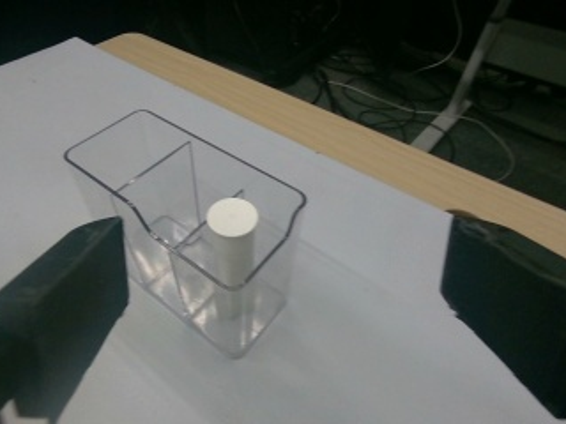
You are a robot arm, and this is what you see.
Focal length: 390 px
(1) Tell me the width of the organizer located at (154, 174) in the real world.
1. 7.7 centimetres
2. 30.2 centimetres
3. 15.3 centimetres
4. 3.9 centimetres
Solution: 3
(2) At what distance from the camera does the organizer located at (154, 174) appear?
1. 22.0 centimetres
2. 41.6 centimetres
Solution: 1
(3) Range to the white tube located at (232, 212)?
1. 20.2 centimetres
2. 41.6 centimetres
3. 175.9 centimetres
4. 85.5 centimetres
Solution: 1
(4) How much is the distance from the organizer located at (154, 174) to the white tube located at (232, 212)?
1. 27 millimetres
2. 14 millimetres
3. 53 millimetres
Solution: 3
